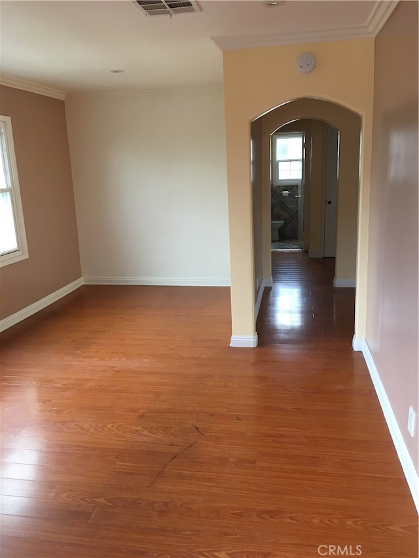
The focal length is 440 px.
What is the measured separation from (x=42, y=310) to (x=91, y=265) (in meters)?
1.26

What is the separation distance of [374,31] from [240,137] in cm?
119

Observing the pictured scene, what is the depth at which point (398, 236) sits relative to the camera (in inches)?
100

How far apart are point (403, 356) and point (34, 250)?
423 centimetres

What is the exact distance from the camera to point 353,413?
2896mm

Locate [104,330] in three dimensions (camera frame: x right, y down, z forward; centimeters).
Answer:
(-110, 54, 463)

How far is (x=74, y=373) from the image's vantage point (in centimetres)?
366

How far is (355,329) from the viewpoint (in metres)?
3.94

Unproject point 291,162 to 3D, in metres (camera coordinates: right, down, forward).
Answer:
(1.78, -2.54, 9.62)

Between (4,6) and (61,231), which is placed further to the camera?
(61,231)

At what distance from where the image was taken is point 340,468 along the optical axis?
239 centimetres

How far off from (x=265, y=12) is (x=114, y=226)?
12.7 feet

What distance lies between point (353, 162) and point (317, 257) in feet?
8.54

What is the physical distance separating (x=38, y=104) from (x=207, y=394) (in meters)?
4.03

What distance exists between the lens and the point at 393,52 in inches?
106

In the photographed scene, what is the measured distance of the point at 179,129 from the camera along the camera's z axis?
571 centimetres

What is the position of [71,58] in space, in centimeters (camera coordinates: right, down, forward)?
(-122, -194, 388)

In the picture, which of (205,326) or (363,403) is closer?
(363,403)

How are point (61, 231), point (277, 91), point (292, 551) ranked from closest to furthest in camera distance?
point (292, 551), point (277, 91), point (61, 231)

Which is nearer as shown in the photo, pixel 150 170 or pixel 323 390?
pixel 323 390

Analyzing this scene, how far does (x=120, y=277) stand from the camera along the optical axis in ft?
20.8

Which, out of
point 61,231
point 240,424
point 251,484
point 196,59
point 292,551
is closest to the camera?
point 292,551

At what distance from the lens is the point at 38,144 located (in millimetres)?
5227
